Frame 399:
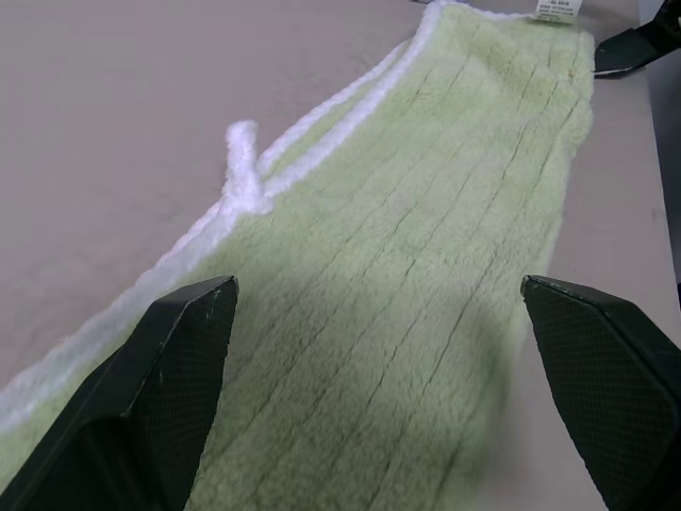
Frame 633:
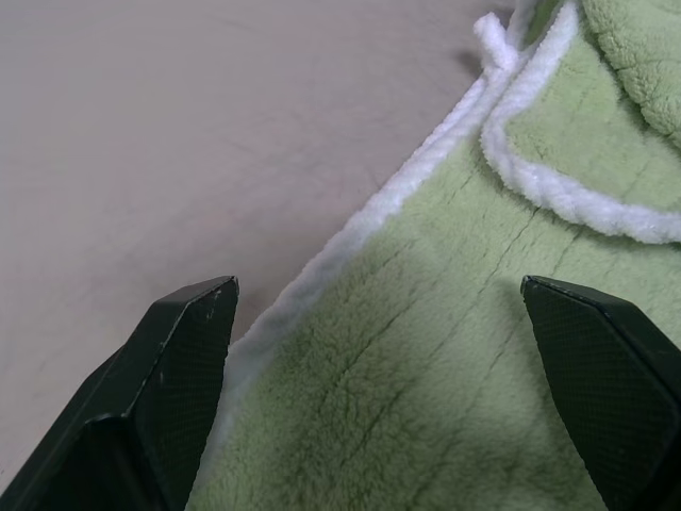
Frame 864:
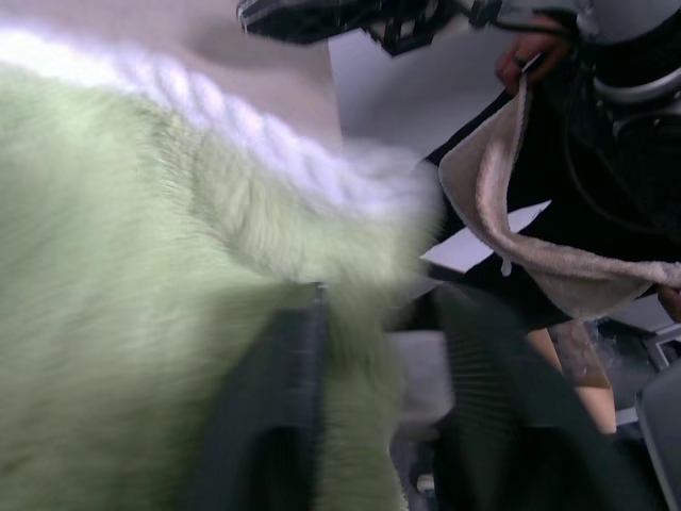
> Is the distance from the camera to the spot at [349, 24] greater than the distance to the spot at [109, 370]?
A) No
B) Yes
B)
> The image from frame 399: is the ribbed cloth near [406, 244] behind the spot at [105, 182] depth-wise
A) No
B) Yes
A)
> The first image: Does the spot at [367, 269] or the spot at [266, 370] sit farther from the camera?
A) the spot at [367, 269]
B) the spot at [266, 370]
A)
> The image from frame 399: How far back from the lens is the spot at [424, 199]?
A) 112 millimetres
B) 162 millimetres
B)
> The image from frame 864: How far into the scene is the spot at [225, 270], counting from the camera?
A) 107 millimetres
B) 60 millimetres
A)
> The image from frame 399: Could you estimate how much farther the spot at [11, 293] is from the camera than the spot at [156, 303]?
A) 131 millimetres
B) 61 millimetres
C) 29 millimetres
B)
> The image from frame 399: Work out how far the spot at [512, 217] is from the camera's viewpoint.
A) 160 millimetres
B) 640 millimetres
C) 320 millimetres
A)
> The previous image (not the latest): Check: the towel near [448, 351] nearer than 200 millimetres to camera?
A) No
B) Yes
B)
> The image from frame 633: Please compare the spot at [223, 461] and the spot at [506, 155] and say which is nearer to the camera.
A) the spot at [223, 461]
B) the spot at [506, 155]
A)
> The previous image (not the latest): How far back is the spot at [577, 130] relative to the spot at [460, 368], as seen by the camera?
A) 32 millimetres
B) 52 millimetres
A)
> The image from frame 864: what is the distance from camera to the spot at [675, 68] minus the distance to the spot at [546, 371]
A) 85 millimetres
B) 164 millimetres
B)
